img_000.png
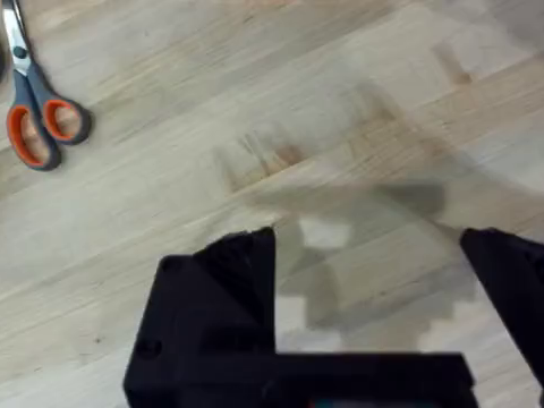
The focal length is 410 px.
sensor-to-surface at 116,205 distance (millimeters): 400
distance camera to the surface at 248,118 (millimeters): 390
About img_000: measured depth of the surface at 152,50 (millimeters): 405
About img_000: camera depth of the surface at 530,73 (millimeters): 362
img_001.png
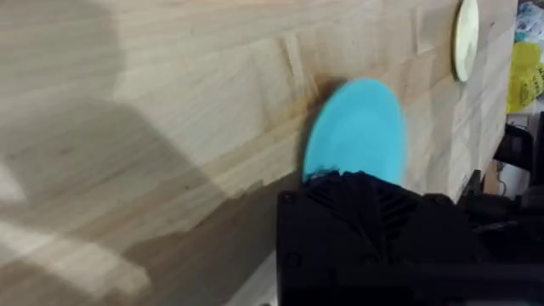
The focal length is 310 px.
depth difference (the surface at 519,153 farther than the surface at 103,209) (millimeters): 1175
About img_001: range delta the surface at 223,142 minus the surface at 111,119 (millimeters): 38
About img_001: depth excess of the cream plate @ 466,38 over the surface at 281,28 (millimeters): 273
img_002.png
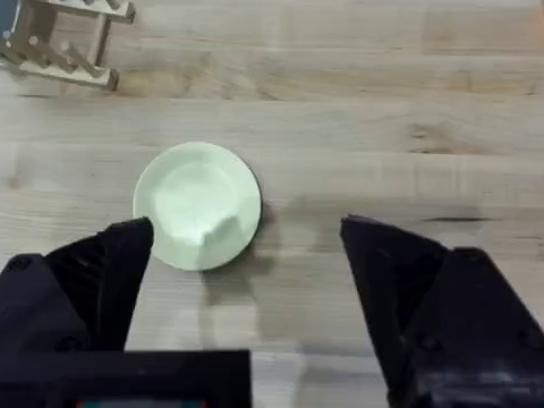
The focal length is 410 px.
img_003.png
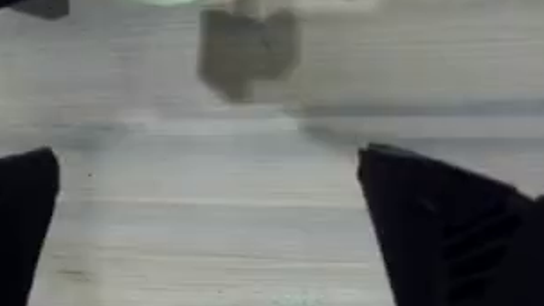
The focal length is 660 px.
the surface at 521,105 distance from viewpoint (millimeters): 375
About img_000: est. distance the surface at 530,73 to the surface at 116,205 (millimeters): 396
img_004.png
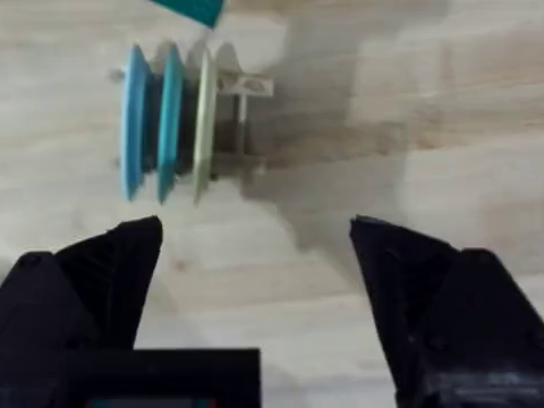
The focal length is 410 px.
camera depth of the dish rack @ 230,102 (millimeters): 357
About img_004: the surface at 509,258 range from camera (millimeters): 407
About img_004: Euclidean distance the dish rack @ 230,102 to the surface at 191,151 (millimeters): 55
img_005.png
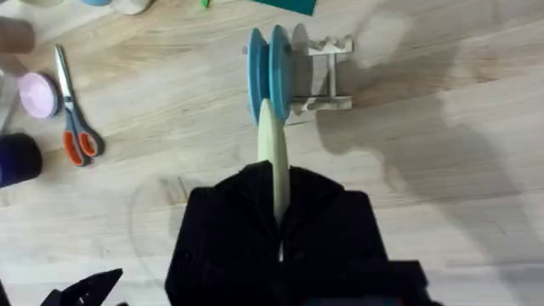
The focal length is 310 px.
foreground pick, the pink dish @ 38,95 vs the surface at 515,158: surface at 515,158
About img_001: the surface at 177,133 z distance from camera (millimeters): 128
